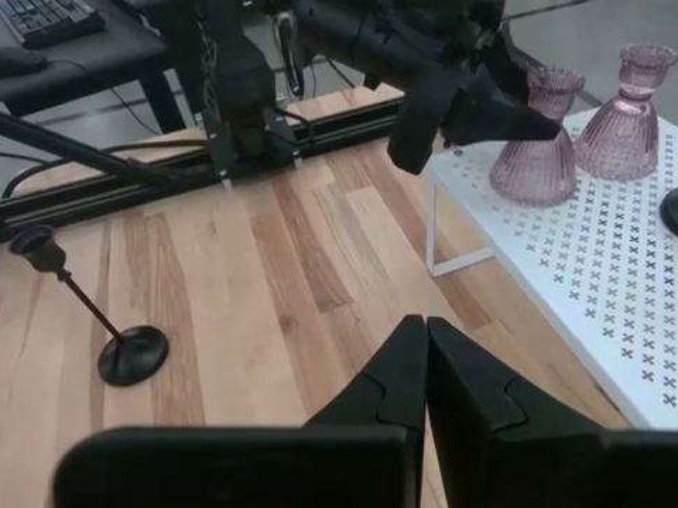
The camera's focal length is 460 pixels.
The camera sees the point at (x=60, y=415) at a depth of 46.1 cm.
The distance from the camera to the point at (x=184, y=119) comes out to 104.1 cm.
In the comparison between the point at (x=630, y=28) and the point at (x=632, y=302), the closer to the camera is the point at (x=632, y=302).
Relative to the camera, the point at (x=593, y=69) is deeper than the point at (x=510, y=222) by 231.8 cm.
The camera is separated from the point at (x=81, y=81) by 91.0 cm.
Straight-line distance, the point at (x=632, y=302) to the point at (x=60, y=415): 50.4 cm.
